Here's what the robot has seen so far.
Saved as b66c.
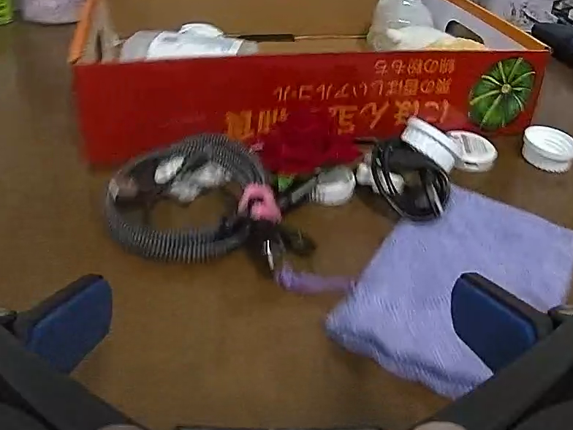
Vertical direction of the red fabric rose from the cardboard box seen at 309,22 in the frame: down
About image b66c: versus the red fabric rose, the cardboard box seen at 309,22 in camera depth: farther
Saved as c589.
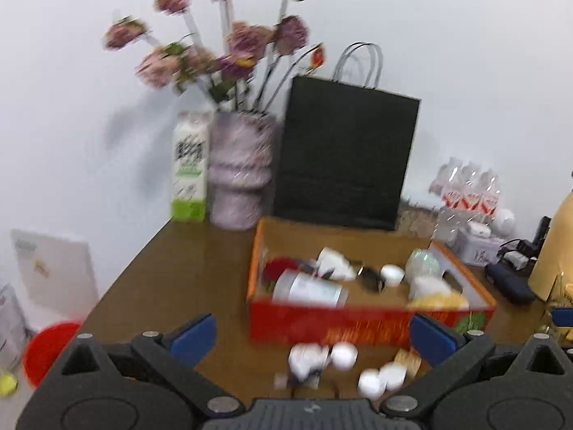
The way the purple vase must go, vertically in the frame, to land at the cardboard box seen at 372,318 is down.
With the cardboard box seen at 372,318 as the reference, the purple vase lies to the left in the picture.
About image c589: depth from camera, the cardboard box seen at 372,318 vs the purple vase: closer
